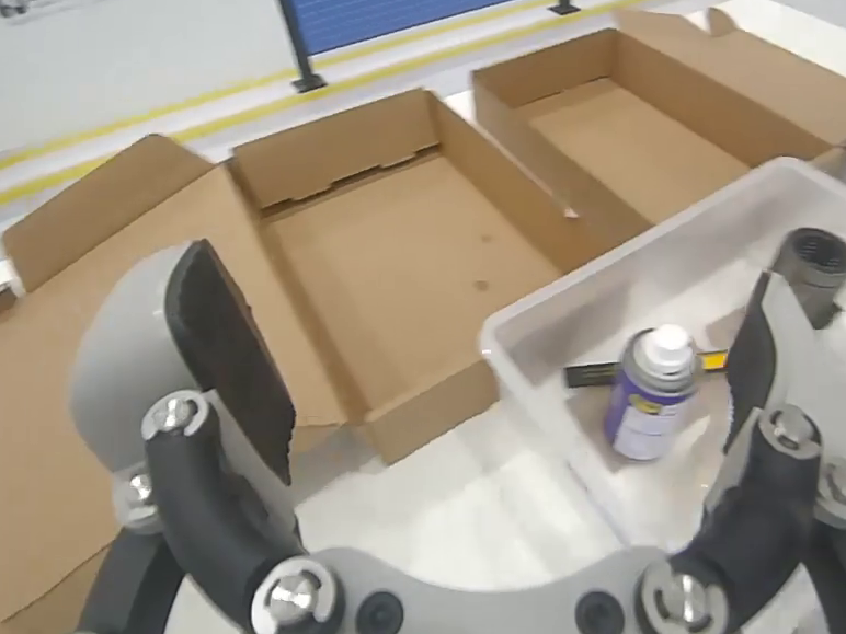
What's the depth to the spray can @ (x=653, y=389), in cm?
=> 27.6 cm
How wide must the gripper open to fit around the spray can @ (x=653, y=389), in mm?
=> 42 mm
